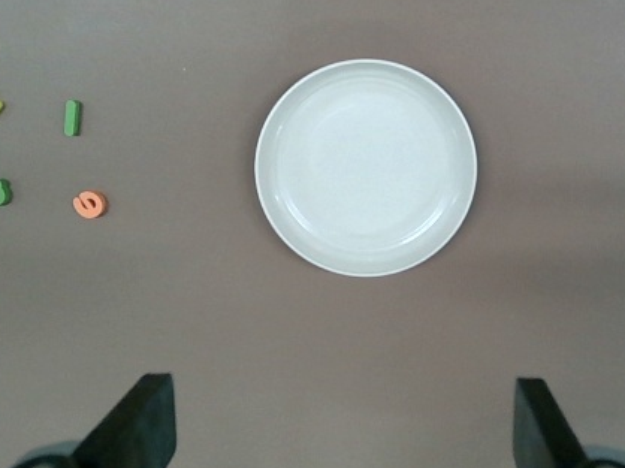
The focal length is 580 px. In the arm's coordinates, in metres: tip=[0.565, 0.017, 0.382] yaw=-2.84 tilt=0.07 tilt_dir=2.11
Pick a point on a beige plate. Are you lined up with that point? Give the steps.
Beige plate: at (365, 166)
Spot straight below the gripper: (365, 170)
Offset right in the image ~ 0.000 m
Offset up in the image ~ 0.003 m
Image right, in the arm's axes = (cos(yaw), sin(yaw)) = (cos(-2.84), sin(-2.84)) = (-0.955, -0.297)
Image up, in the arm's axes = (-sin(yaw), cos(yaw)) = (0.297, -0.955)
Move = offset right * image right + offset up * image up = 0.000 * (-0.955, -0.297) + 0.003 * (0.297, -0.955) = (0.001, -0.003) m
Goal = tip + move = (0.565, 0.017) + (0.001, -0.003) = (0.566, 0.014) m
Distance to move = sqrt(0.001**2 + (-0.003)**2) = 0.003 m
Lined up (within 0.02 m)? 0.003 < 0.02, so yes
